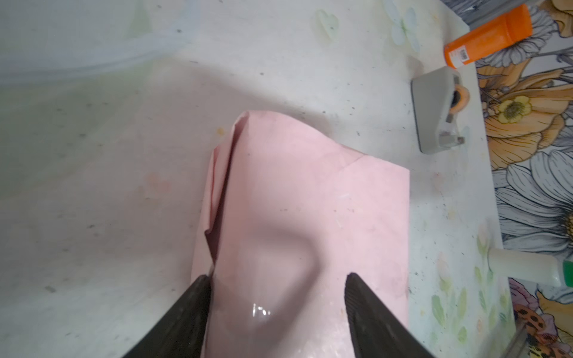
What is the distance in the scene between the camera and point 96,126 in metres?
0.127

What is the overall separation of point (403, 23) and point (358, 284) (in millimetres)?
426

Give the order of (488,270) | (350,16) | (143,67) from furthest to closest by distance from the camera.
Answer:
(488,270) → (350,16) → (143,67)

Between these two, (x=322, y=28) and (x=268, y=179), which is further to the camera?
(x=322, y=28)

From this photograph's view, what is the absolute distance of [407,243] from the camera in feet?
0.468

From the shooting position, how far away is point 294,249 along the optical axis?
3.99 inches

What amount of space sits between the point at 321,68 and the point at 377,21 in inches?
6.23

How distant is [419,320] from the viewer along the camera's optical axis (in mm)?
276

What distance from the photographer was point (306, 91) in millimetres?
218

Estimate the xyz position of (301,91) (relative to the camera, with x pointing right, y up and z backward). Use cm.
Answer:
(2.4, 8.0, -21.4)

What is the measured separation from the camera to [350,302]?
9.0cm

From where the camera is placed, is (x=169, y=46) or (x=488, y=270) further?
(x=488, y=270)

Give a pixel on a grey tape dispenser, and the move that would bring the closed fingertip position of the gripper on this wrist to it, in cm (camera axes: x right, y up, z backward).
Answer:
(437, 114), offset (24.1, 13.3, -21.0)

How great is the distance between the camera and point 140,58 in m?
0.143

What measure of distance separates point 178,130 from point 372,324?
15.6 cm

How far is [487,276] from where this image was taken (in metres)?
0.410

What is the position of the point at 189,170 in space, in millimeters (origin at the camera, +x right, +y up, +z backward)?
(-67, 1, -151)

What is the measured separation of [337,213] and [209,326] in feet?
0.265
